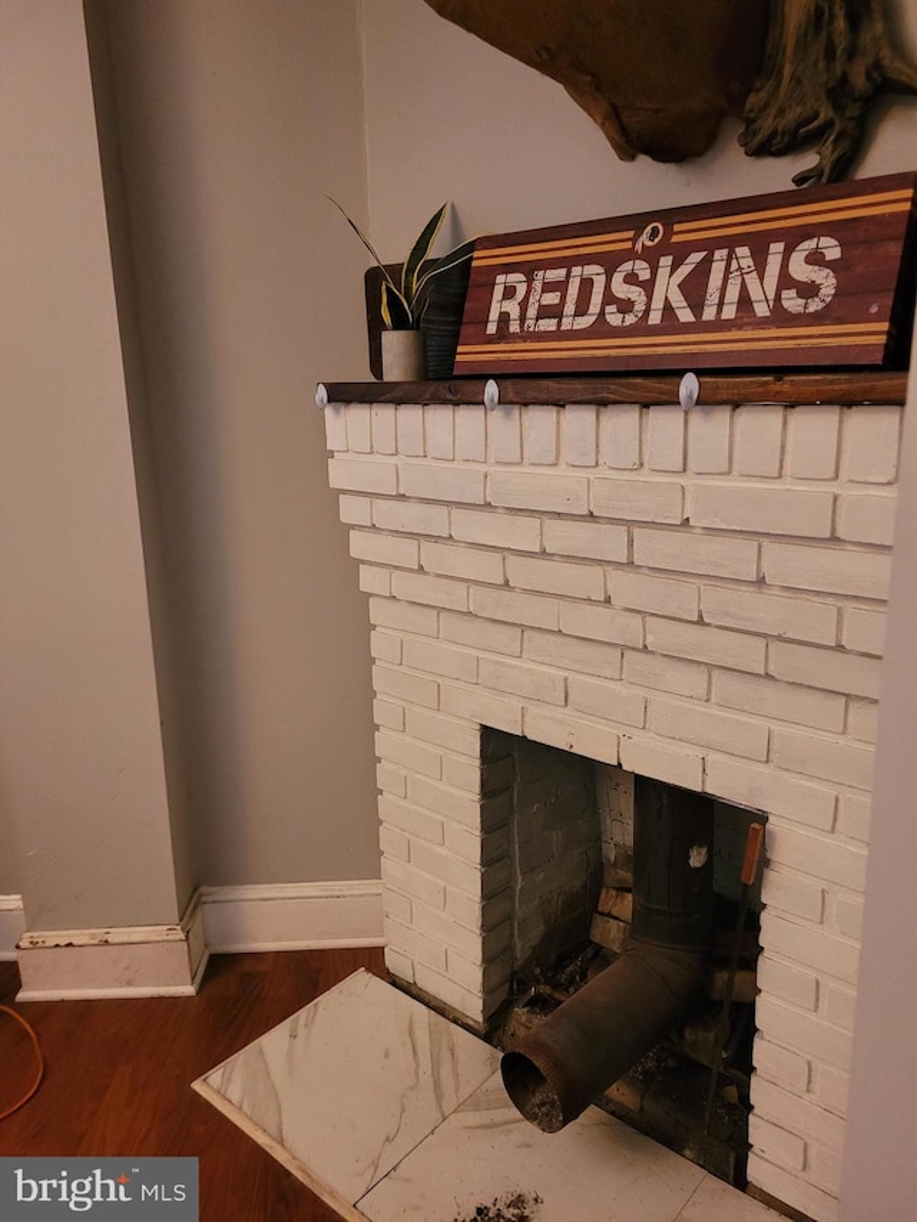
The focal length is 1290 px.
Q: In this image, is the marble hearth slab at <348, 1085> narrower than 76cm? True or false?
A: True
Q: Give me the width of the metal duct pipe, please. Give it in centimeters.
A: 14cm
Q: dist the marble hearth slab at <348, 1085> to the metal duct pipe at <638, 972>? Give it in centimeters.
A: 55cm
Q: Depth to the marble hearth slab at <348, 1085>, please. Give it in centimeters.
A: 227cm
